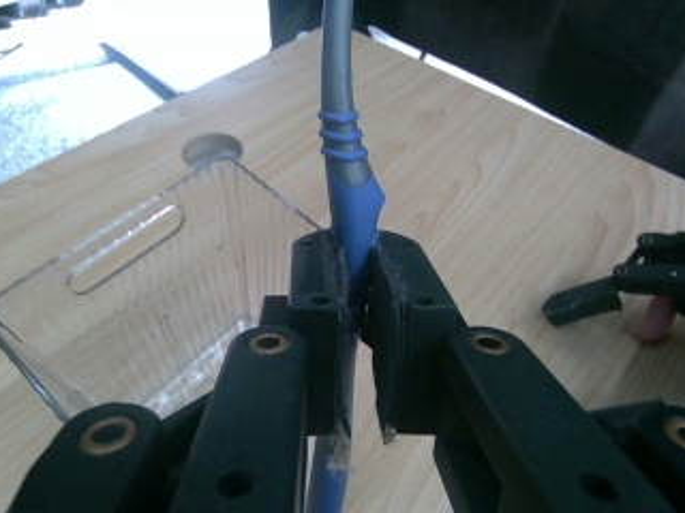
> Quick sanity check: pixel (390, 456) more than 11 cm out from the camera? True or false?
True.
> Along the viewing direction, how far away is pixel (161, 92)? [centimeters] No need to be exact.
~136 cm.
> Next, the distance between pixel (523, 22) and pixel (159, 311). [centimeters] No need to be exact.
~127 cm.
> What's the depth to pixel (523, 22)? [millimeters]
~1186 mm.
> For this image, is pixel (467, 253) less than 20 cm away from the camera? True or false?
False.
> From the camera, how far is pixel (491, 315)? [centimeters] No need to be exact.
~29 cm.
